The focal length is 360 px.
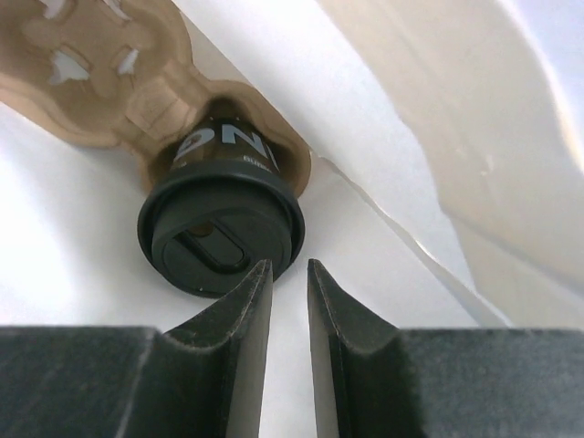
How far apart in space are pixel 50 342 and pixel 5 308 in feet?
0.834

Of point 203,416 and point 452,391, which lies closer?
point 452,391

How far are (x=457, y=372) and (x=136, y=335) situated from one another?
3.0cm

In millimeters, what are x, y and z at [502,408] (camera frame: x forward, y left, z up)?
(29, -17, -15)

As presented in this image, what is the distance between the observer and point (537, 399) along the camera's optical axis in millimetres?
30

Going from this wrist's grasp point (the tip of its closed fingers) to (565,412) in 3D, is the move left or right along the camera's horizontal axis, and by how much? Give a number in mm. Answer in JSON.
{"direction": "right", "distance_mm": 24}

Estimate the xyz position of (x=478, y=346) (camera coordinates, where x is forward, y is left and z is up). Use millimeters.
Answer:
(33, -17, -11)

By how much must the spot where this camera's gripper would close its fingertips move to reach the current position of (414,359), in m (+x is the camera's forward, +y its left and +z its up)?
(-0.114, -0.013, 0.006)

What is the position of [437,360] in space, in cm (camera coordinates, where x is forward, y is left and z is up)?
(3.2, -1.3, -1.2)

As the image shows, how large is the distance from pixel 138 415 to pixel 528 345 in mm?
38

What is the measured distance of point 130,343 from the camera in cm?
3.4

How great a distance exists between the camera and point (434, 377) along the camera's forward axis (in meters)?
0.032

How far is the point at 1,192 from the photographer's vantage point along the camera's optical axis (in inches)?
8.89

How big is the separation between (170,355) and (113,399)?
0.035 feet

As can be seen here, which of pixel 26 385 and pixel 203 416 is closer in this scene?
pixel 26 385

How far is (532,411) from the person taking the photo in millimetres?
29

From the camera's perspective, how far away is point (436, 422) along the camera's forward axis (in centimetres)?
3.1

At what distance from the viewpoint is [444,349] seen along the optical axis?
3.2 centimetres

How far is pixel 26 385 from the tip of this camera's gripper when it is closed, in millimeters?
121

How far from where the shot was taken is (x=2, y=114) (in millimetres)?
227

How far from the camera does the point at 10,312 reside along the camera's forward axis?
227 millimetres
